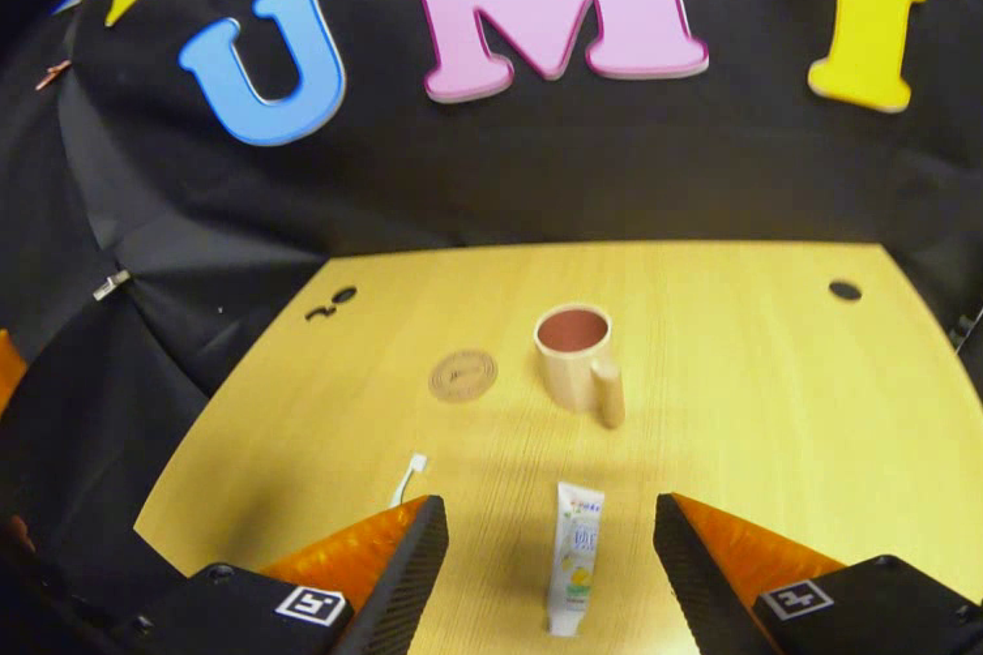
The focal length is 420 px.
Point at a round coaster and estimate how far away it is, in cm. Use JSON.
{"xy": [464, 375], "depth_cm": 51.9}
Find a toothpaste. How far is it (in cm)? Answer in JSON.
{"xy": [575, 559], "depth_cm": 30.6}
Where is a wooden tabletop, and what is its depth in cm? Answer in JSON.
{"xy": [777, 448], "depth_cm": 34.9}
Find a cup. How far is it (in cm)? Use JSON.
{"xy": [575, 354], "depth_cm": 39.0}
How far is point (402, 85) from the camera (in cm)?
47.4
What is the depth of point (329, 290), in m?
0.777
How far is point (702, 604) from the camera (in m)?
0.081
